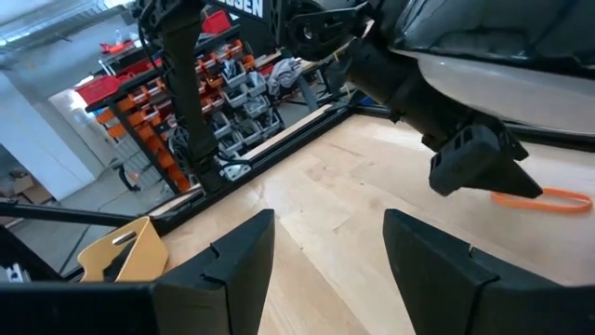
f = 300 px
How big is the depth gap between the spot at x=343, y=156 and the spot at x=518, y=67 (cm)? Roughly is fine. Tell me briefly.
Answer:
46 cm farther.
Where along the depth axis is the spot at x=519, y=301, counting from the camera (cm)? Roughly is fine. Tell me briefly.
Answer:
Roughly 5 cm.
I'm trying to figure out how much farther back the spot at x=103, y=60 is than the spot at x=172, y=258. Any idea (cm)? Roughly is fine. Tell me briefly.
Answer:
252 cm behind.
the spot at x=127, y=115 further from lens than the spot at x=369, y=29
Answer:
Yes
Estimate how far the spot at x=343, y=156 lies from the spot at x=103, y=60 in the physical scene. (Unit: cm) Roughly is fine. Tell me briefly.
Answer:
Somewhere around 342 cm.
If I drew a straight line from the spot at x=369, y=29 to the spot at x=518, y=67, how long would it be (cm)? Roughly is fine. Tell me briefly.
Answer:
~19 cm
